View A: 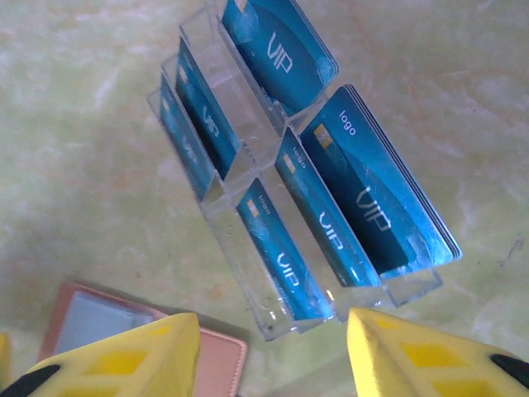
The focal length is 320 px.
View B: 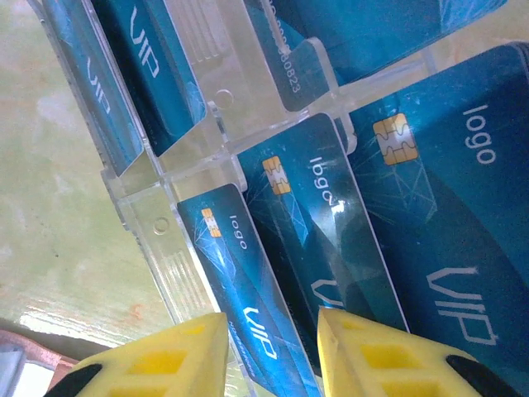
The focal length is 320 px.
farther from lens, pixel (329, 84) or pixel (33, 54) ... pixel (33, 54)
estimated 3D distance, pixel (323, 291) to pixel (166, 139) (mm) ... 74
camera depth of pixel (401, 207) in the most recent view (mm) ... 81
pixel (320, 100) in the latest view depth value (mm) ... 80
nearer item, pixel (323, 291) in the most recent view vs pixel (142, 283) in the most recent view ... pixel (323, 291) in the most recent view
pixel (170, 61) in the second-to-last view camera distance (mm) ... 253
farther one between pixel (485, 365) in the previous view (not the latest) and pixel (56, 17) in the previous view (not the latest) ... pixel (56, 17) in the previous view (not the latest)
